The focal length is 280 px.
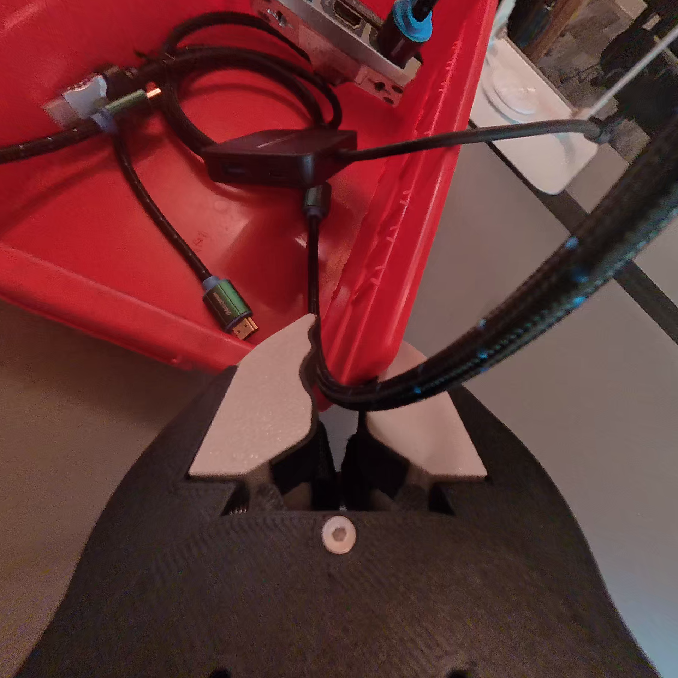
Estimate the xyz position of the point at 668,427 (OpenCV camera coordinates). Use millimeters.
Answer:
(290, 78, 251)

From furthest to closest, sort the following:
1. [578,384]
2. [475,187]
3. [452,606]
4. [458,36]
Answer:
[475,187], [578,384], [458,36], [452,606]

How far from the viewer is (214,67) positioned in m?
0.21

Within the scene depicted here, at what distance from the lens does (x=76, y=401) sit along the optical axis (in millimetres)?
141

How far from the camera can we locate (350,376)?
0.322ft

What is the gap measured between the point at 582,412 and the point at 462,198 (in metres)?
0.21

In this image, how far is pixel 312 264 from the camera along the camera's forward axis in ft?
0.59

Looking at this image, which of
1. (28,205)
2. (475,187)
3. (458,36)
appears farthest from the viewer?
(475,187)

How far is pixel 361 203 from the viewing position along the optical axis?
0.701 ft

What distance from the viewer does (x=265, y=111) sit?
21.4 centimetres

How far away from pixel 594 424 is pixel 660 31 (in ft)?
5.18

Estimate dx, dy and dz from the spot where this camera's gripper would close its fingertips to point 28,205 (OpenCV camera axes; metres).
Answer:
(-0.169, -0.064, 0.010)

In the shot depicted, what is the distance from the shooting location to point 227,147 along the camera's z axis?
0.14 meters

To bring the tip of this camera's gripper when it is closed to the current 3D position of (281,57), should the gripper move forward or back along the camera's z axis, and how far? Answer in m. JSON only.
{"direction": "forward", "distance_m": 0.084}

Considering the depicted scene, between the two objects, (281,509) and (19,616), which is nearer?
(281,509)

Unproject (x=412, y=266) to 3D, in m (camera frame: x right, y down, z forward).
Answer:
(0.026, -0.025, 0.099)

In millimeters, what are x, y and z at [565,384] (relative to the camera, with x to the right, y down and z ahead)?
(185, 37, 233)

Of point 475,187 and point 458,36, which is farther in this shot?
point 475,187

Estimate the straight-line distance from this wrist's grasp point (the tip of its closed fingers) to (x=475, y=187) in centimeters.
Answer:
22.5

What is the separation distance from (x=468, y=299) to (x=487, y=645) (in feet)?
0.73

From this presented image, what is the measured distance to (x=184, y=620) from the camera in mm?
41

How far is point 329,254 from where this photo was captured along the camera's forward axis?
0.20 metres

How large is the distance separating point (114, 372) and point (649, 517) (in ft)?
1.25

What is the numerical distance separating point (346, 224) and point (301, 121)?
0.10 meters

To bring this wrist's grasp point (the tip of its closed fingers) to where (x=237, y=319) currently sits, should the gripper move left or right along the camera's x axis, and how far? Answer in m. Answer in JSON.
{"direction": "left", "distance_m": 0.056}

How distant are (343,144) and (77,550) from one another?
22.8 centimetres

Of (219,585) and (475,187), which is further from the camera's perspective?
(475,187)
